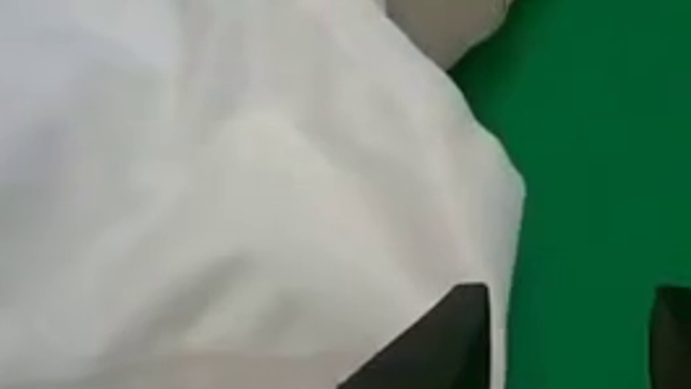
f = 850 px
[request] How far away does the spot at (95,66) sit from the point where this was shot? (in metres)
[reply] About 0.165 metres.
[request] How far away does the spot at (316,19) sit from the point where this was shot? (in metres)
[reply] About 0.166 metres.
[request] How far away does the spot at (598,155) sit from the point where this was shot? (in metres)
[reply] About 0.182 metres.
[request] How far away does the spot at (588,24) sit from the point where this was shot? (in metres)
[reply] About 0.202 metres.
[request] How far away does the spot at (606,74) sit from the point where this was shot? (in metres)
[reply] About 0.194 metres.
